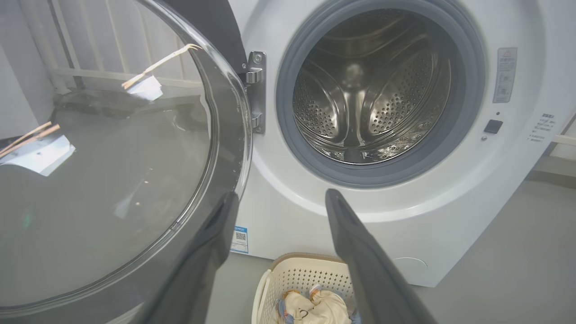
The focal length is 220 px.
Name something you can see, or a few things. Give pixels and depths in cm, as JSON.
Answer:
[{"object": "grey gasket", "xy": [288, 113], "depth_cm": 37.4}, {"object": "hinge", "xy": [257, 89], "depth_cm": 35.3}]

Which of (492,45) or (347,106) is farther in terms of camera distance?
(347,106)

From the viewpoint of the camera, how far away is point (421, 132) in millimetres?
404

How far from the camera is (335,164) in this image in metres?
0.443

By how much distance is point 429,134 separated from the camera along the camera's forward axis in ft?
1.269

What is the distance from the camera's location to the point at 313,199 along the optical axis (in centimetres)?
46.2

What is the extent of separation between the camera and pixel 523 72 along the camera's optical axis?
28.9 cm

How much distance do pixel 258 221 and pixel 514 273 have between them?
749 millimetres

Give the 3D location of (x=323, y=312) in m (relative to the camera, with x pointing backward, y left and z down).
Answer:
(-0.405, -0.067, 0.283)

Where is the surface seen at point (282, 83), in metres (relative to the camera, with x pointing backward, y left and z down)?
(-0.349, 0.007, -0.117)

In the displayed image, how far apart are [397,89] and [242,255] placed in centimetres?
60.9

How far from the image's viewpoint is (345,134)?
0.674 m

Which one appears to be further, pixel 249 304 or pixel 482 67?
pixel 249 304

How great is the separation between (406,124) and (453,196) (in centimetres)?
28.3

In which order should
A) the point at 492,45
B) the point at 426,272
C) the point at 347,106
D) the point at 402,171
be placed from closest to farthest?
the point at 492,45, the point at 402,171, the point at 426,272, the point at 347,106

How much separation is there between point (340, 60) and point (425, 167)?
34.8 centimetres

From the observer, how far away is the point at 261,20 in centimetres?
30.4

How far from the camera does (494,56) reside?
288mm
